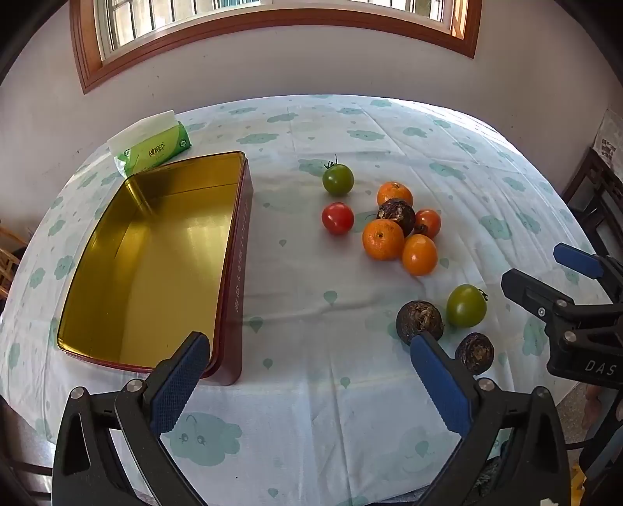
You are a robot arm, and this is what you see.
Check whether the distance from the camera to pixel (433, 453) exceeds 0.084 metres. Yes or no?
Yes
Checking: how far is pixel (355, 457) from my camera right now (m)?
0.126 metres
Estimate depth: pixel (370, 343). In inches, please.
6.9 inches
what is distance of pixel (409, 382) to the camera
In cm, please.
15.6 centimetres
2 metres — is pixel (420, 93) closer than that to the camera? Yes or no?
Yes
